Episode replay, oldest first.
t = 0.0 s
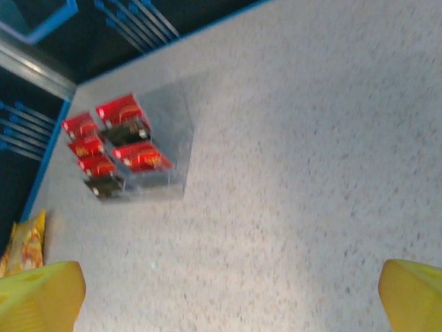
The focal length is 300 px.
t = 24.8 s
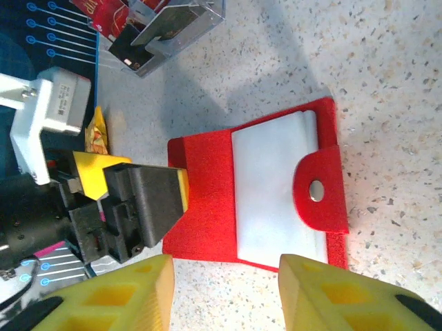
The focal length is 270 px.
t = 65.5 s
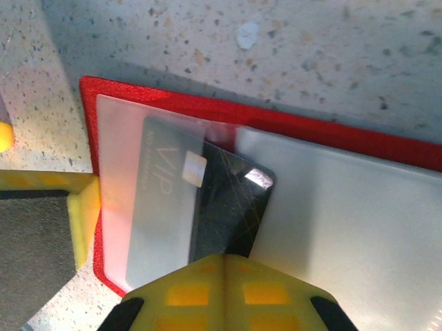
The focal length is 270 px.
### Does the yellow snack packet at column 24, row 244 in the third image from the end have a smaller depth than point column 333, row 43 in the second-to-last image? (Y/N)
N

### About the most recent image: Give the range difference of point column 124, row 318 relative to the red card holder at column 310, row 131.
-0.020 meters

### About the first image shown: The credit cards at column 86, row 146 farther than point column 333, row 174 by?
0.166 meters

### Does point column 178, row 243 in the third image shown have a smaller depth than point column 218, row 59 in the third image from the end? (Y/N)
Y

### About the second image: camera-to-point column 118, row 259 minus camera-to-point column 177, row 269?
-0.113 meters

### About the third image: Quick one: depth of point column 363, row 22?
0.066 meters

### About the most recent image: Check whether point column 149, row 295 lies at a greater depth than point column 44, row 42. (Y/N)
N

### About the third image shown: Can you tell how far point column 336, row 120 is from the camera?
0.074 meters

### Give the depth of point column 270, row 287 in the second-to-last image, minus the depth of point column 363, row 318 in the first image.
-0.057 meters

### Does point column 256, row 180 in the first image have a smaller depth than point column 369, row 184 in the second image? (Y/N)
N

